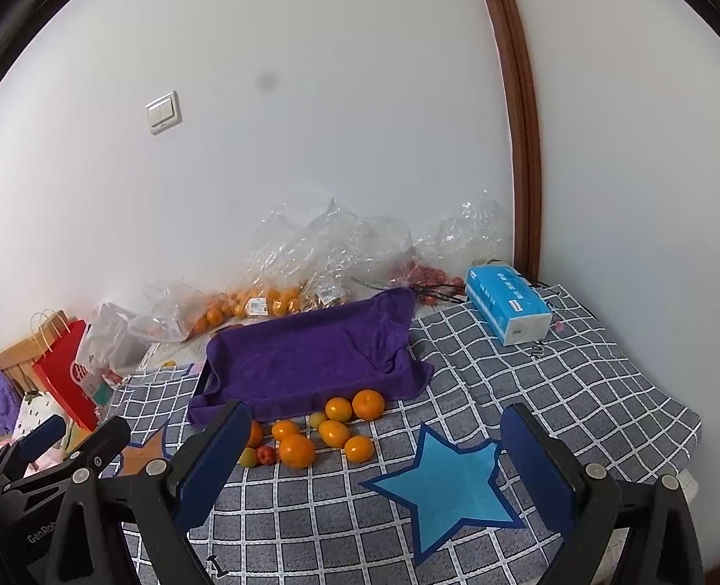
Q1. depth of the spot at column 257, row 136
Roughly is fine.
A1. 58 cm.

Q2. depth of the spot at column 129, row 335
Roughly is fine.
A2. 64 cm.

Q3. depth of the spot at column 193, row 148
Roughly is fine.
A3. 57 cm.

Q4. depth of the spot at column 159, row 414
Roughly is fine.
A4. 42 cm.

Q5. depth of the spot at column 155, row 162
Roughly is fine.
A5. 57 cm.

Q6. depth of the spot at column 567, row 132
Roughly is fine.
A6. 45 cm.

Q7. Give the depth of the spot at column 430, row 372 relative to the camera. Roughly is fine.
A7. 41 cm.

